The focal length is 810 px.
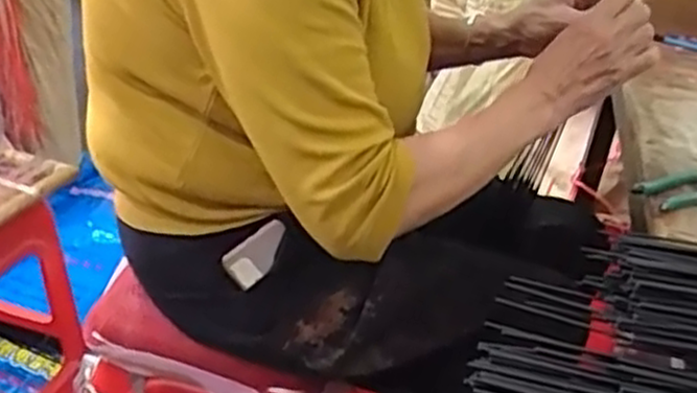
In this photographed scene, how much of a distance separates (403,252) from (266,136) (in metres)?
0.215

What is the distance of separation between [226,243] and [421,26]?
0.300 m

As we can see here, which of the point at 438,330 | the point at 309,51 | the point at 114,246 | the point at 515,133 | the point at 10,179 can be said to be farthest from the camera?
the point at 114,246

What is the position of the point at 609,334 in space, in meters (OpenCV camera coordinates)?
(0.165, 0.087, 0.510)

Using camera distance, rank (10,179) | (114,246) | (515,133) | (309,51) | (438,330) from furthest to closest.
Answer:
1. (114,246)
2. (10,179)
3. (438,330)
4. (515,133)
5. (309,51)

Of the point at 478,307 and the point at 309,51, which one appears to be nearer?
the point at 309,51

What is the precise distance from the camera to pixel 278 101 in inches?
25.79

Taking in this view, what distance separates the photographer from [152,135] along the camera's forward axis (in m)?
0.778

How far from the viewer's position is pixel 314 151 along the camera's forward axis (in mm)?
657

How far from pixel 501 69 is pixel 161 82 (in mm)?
1514

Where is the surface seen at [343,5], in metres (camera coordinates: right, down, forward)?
(-0.004, -0.153, 0.657)

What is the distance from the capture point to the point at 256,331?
2.664 ft

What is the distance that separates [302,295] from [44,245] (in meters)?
0.543

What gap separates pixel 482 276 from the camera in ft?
2.709

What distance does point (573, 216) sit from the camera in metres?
0.910

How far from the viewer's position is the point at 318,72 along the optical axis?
2.116ft

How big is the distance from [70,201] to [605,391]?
1.617m

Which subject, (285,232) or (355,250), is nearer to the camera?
(355,250)

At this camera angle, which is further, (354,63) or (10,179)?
(10,179)

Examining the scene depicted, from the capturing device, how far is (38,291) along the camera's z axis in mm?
1580

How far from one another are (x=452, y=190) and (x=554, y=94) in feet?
0.469

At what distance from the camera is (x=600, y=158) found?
44.34 inches

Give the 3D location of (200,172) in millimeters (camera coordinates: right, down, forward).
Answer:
(-142, -22, 779)
